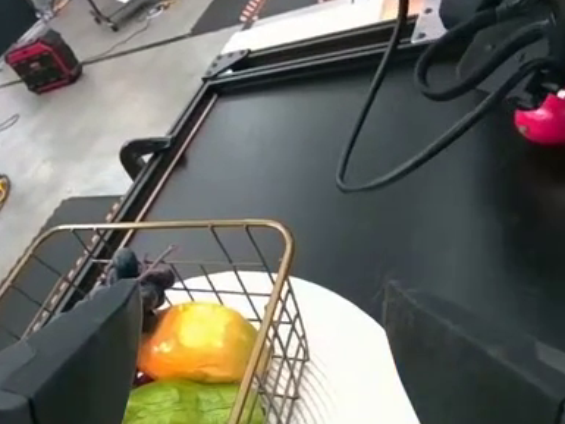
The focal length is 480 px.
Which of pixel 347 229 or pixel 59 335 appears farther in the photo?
pixel 347 229

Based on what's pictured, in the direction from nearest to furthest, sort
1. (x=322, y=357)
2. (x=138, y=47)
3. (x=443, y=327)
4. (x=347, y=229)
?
(x=443, y=327)
(x=322, y=357)
(x=347, y=229)
(x=138, y=47)

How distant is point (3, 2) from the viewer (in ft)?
14.21

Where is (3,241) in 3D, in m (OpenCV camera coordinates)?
(-1.435, 0.151, 2.278)

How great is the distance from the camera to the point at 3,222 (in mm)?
2422

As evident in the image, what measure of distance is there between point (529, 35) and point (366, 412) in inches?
9.64

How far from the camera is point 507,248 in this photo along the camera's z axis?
35.7 centimetres

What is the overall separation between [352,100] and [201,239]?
23.1cm

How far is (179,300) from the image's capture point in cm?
42.8

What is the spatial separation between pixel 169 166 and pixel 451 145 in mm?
328

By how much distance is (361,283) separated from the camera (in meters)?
0.38

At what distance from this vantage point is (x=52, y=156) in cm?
274.4

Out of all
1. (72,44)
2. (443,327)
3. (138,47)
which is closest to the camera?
(443,327)

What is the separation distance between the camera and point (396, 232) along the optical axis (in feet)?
1.31

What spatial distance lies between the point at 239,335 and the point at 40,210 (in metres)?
2.40

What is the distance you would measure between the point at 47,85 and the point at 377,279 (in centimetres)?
377.9

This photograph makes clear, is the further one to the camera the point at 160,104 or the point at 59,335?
the point at 160,104

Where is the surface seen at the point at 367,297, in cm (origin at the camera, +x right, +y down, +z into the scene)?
(6.2, 6.4, 36.9)

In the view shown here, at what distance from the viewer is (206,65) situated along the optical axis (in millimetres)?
2781

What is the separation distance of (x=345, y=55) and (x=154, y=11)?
12.398 feet

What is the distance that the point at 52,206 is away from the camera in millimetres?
2345

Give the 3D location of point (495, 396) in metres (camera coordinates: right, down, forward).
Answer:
(0.031, 0.027, 0.074)

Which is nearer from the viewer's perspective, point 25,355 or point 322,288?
point 25,355
